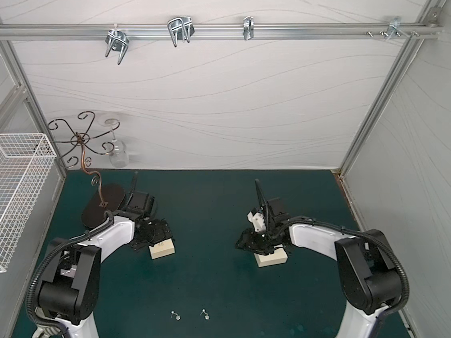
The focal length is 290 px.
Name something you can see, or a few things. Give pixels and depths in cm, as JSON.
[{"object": "clear glass cup", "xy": [119, 157], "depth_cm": 101.5}, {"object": "black metal jewelry stand", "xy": [81, 138], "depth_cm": 88.4}]
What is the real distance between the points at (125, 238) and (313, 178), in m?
0.897
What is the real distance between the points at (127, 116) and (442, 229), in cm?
102.3
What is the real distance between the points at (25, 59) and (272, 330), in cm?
110.0
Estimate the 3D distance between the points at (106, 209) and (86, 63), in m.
0.502
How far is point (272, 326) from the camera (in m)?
0.843
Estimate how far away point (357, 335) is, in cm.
58.4
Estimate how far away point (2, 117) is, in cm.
82.3
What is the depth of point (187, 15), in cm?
79.8
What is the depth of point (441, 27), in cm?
79.5
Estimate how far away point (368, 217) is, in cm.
114.5
